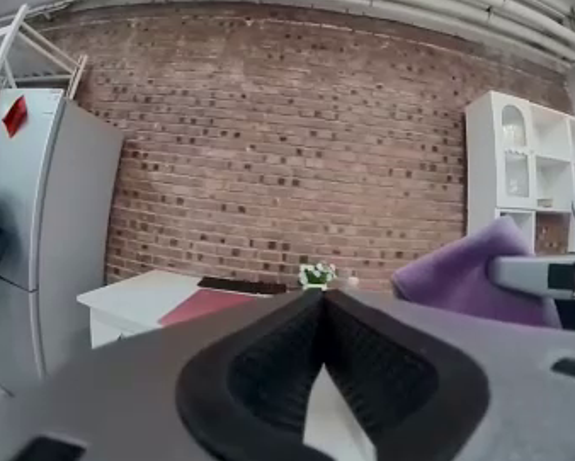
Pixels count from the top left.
From this vantage point, how far off is the point at (104, 271)?
=> 1.48 m.
Estimate the real-world distance between the point at (104, 271) and the point at (427, 199).
=> 2.01 m.
For this image, determine the depth of the point at (468, 102).
=> 1.33 m.
How big is the depth gap between the point at (87, 145) and the point at (482, 293)?
=> 0.89 m.
Please determine how far apart the point at (87, 145) and the point at (468, 102) are.
=> 2.30 m.
